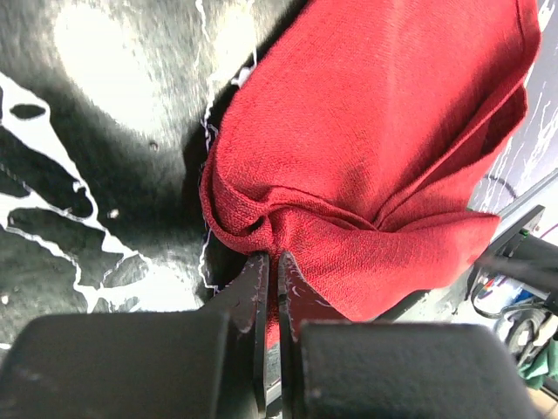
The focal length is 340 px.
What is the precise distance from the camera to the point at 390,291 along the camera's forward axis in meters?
0.199

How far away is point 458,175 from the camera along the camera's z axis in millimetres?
238

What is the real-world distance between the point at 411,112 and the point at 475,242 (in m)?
0.130

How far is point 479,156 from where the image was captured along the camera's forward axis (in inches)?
9.87

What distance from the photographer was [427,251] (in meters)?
0.214

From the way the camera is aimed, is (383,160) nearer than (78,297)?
No

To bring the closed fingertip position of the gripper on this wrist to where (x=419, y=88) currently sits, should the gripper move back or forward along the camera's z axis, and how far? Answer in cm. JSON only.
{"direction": "forward", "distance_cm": 3.7}

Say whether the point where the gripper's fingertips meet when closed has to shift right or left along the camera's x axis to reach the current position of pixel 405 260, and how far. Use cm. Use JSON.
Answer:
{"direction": "right", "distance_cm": 7.6}

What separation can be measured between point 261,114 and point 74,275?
86 mm

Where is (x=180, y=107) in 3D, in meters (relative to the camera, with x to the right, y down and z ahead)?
(-0.032, -0.034, 0.110)

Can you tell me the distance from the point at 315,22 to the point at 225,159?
2.42 inches

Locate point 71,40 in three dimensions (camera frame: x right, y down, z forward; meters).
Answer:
(-0.053, -0.044, 0.085)

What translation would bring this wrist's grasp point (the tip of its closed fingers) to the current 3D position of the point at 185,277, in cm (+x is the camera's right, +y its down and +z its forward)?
(-3.8, 0.8, -0.8)

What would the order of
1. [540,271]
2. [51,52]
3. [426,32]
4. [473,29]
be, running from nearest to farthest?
[51,52] < [426,32] < [473,29] < [540,271]

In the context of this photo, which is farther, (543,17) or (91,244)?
(543,17)

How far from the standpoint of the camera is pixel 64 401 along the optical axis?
0.029 meters

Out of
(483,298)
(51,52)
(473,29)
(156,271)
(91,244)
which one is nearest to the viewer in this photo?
(51,52)

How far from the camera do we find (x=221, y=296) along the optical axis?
92mm

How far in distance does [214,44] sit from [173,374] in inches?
3.99

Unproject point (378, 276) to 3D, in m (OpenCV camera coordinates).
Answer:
(0.054, 0.035, 0.185)

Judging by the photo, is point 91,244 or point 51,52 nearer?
point 51,52

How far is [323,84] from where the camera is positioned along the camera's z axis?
14.2 centimetres

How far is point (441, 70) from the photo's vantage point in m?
0.192

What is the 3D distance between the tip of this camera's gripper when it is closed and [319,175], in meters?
0.044

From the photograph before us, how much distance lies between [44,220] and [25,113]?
0.031 m

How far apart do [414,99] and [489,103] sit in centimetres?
8.1

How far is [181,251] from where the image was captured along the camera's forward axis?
5.32 inches
